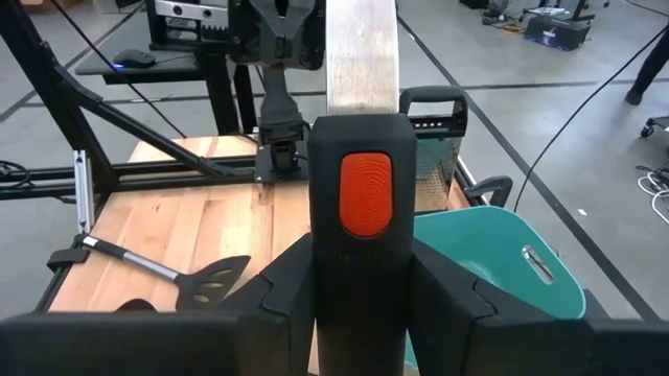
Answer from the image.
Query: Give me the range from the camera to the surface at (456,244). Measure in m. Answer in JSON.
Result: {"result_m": 0.54}
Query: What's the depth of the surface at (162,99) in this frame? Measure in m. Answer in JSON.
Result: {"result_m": 2.76}
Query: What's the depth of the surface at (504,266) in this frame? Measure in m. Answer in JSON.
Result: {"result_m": 0.51}
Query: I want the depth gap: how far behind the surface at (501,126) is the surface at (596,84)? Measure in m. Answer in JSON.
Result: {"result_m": 0.52}
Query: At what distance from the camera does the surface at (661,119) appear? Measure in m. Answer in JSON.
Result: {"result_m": 2.32}
